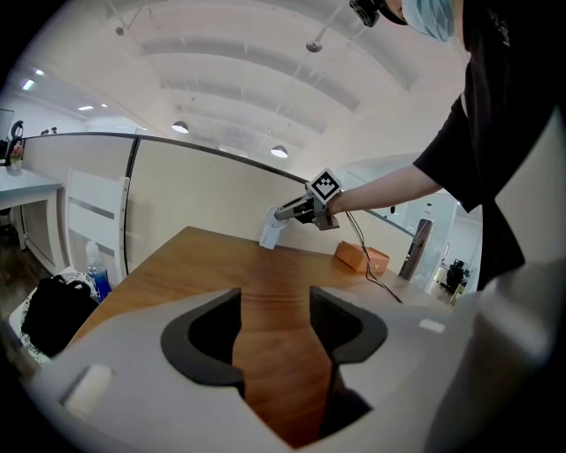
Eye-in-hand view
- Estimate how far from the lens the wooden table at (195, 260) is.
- 253 millimetres
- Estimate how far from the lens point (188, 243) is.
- 306 millimetres
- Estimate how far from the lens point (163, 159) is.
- 331 millimetres
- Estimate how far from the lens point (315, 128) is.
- 3696 millimetres
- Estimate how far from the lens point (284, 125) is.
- 3819 millimetres
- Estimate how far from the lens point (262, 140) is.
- 4810 millimetres
